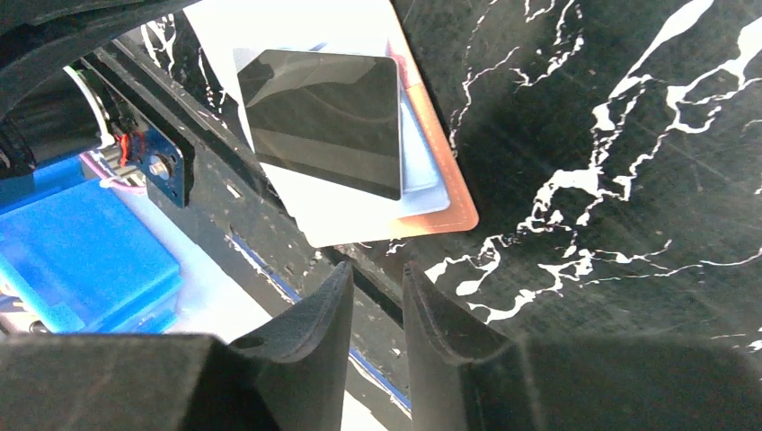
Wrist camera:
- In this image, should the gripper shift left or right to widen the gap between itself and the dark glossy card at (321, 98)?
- Right.
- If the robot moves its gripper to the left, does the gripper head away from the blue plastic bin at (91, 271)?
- No.
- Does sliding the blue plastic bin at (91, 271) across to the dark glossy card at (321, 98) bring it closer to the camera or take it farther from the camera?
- Closer.
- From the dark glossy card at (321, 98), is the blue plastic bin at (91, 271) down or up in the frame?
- Down.
